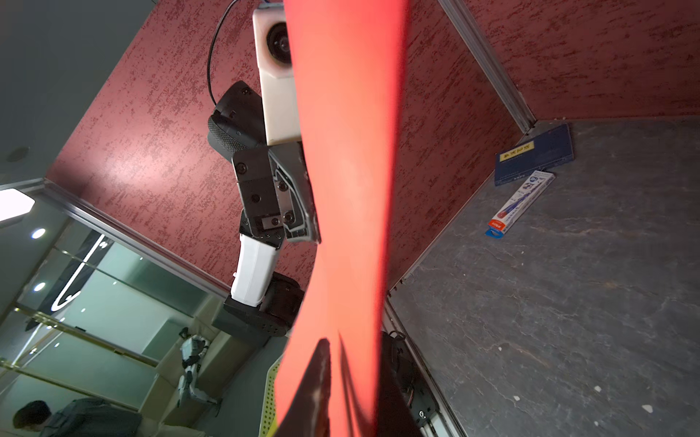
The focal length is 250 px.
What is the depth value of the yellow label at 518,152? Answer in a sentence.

Judging by eye, the yellow label at 518,152 is 29.0 inches from the camera.

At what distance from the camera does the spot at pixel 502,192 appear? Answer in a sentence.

The image puts the spot at pixel 502,192 at a depth of 28.1 inches.

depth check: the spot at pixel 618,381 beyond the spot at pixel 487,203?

No

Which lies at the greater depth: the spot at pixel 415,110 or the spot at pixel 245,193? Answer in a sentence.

For the spot at pixel 415,110 versus the spot at pixel 245,193, the deeper object is the spot at pixel 415,110.

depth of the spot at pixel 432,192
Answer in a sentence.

The range from the camera to the spot at pixel 432,192 is 32.8 inches.

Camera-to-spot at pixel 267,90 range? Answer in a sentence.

Relative to the camera, the spot at pixel 267,90 sits at a depth of 6.3 inches.

